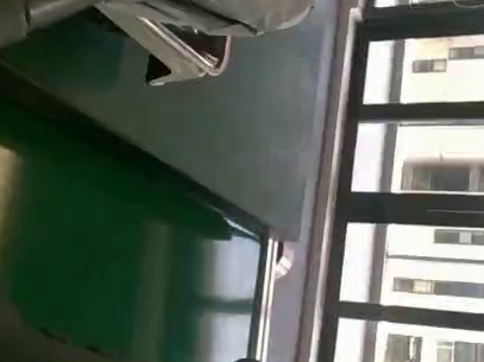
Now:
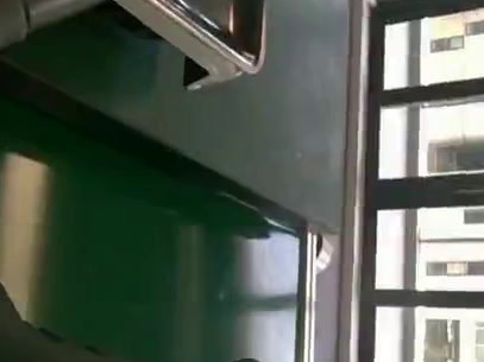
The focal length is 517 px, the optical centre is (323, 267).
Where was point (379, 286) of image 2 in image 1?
[344, 298]
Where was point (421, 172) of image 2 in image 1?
[394, 189]
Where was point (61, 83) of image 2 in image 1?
[22, 69]
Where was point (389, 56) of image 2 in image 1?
[371, 72]
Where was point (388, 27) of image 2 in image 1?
[372, 44]
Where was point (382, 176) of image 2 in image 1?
[355, 189]
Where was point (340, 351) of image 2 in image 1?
[301, 360]
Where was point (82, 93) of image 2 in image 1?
[44, 80]
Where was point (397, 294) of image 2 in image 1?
[361, 308]
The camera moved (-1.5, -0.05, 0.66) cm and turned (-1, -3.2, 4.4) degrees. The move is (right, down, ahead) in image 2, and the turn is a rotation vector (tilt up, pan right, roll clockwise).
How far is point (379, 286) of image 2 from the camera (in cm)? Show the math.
Match in image 1: (344, 298)
Lens distortion: small
Without the rotation = (344, 298) rotated by (1, 3.2, -4.4) degrees = (375, 286)
Disparity in x = 375 − 379 = -4 px, too small to triangulate
Estimated depth ≈ 257.9 cm
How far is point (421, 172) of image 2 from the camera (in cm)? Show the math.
Match in image 1: (394, 189)
Lens distortion: small
Without the rotation = (394, 189) rotated by (1, 3.2, -4.4) degrees = (417, 173)
Disparity in x = 417 − 421 = -4 px, too small to triangulate
Estimated depth ≈ 255.9 cm
